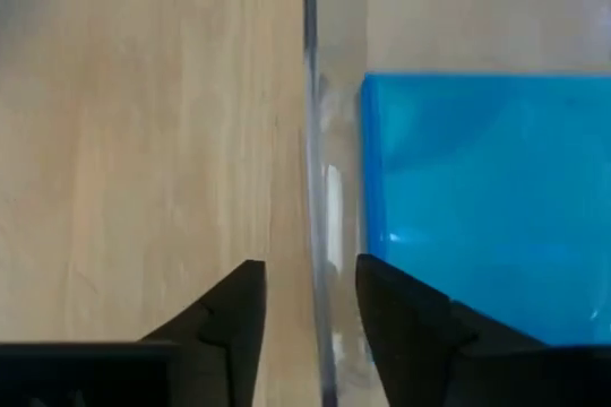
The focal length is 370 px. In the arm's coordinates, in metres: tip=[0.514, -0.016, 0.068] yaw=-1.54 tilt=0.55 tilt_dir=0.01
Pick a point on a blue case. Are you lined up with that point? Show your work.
Blue case: pixel (499, 152)
Where the gripper would land: (296, 271)
Offset right in the picture ≈ 0.096 m
Offset up in the picture ≈ 0.056 m
Picture right, in the arm's axes = (cos(yaw), sin(yaw)) = (cos(-1.54), sin(-1.54)) = (0.031, -1.000)
Picture up, in the arm's axes = (-sin(yaw), cos(yaw)) = (1.000, 0.031)
Move = offset right · picture right + offset up · picture up = 0.096 · (0.031, -1.000) + 0.056 · (1.000, 0.031) = (0.059, -0.094) m
Target = tip + move = (0.514, -0.016) + (0.059, -0.094) = (0.573, -0.110) m
Length of the move = √(0.059² + (-0.094)²) = 0.111 m
Lined up (within 0.02 m)? 0.111 ≥ 0.02, so no
